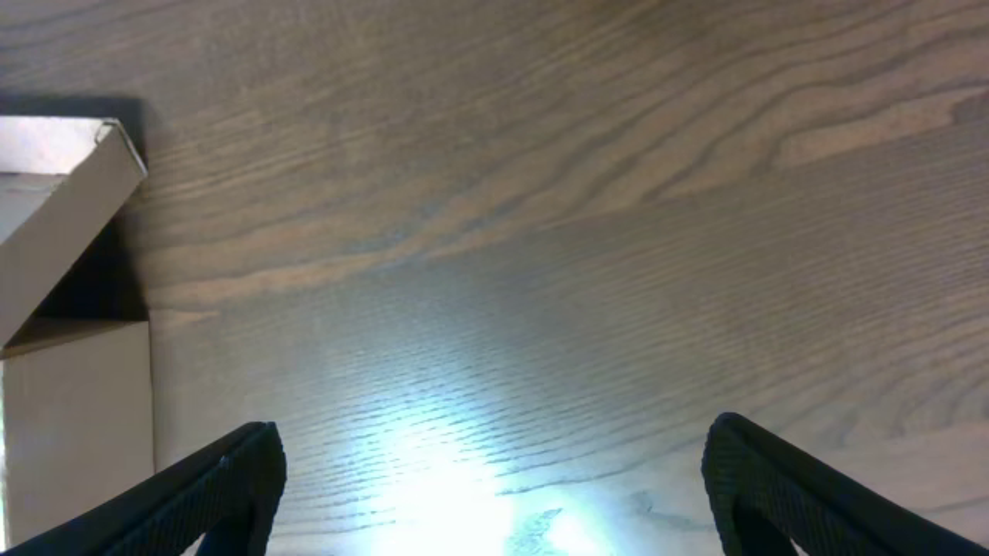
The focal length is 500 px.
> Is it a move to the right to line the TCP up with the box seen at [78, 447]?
no
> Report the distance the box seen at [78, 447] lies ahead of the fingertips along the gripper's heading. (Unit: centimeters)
I'd say 13.9 cm.
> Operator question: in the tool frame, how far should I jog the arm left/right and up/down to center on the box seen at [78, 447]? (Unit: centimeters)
You'd move 23.1 cm left and 13.1 cm down.
